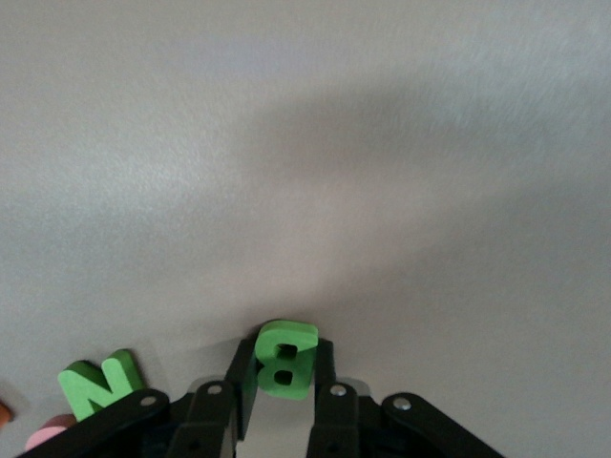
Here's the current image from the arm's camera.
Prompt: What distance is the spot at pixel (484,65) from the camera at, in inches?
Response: Somewhere near 5.3 in.

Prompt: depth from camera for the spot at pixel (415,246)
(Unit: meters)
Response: Depth: 0.150 m.

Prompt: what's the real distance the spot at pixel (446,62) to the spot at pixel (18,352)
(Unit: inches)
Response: It comes to 8.5 in.

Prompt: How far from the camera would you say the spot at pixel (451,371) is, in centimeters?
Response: About 16.2 cm from the camera.

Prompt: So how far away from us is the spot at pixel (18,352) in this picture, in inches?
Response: 6.4 in, roughly.

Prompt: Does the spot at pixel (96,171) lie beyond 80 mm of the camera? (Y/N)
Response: Y

